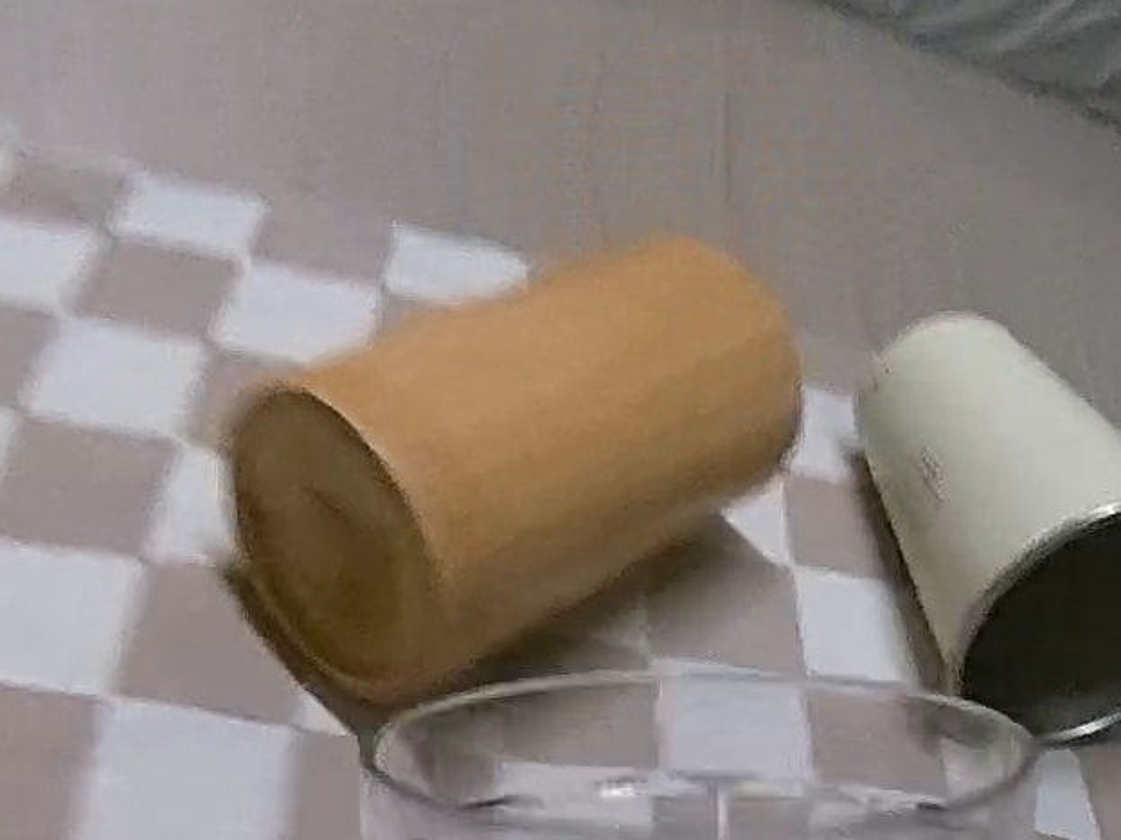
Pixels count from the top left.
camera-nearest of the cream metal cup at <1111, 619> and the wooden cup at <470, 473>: the wooden cup
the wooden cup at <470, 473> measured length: 13.5 cm
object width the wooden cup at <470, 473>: 6.7 cm
